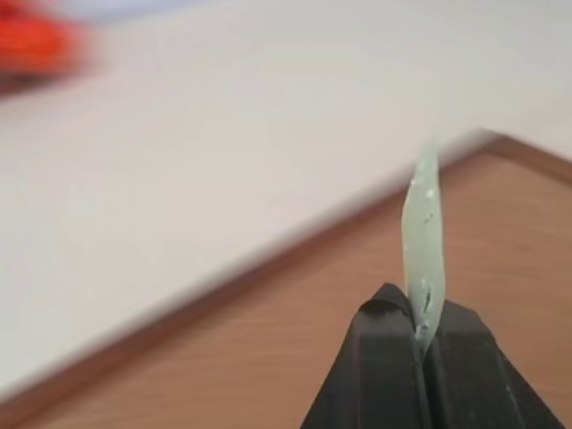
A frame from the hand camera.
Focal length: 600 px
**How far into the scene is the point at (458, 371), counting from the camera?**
It's about 2.7 in away.

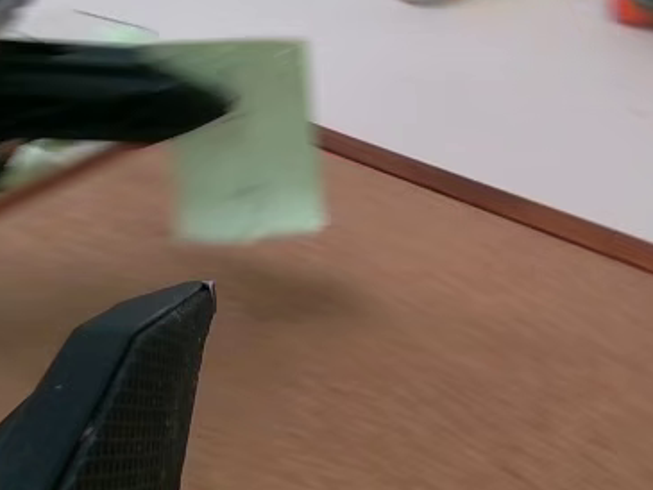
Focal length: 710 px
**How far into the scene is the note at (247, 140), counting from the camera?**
It's about 10.0 in away.

